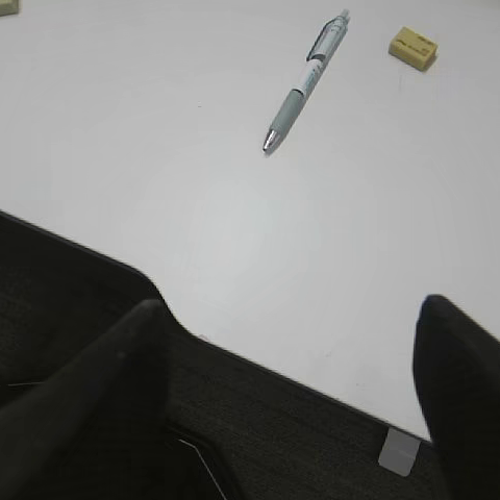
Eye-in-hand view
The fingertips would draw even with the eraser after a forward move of 31.7 cm.
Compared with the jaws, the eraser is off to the right.
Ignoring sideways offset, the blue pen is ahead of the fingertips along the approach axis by 29.3 cm.
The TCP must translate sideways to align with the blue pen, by 1.2 cm right.
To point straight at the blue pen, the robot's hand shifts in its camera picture up.
